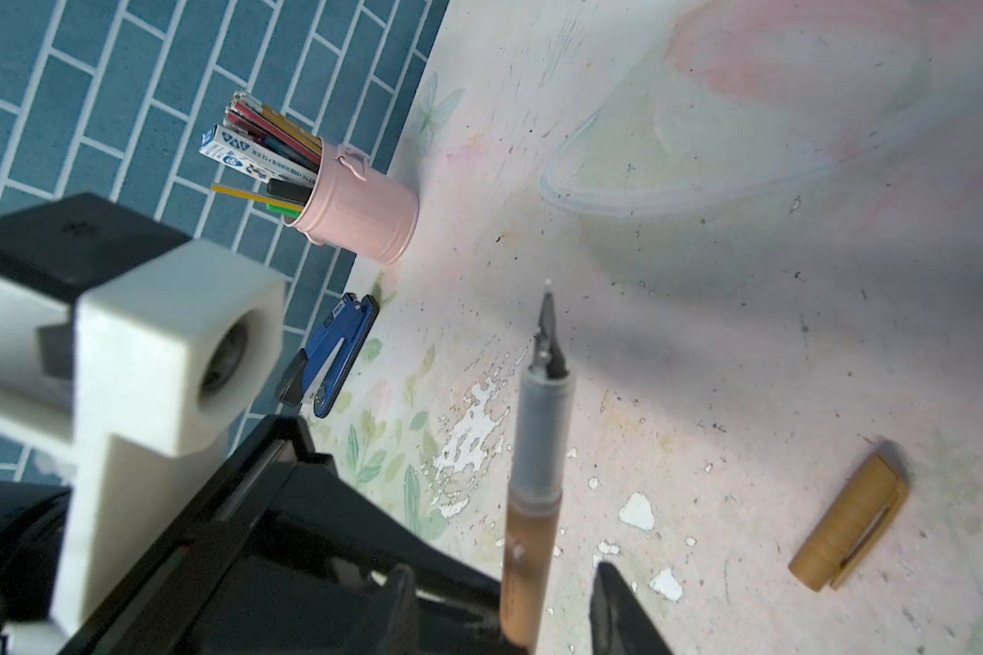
is the golden-brown pen cap more right than the gripper fingers
Yes or no? -> Yes.
Sideways distance, fingertips to the pink cup, in inches? A rough figure will do. -> Left: 6 inches.
Approach-axis distance from fingertips to the golden-brown pen cap, please. Measure in inches. A rough figure will do. -> Approximately 3 inches.
Depth of the pink cup from the viewer, in inches? A rough figure will do. -> Approximately 19 inches.
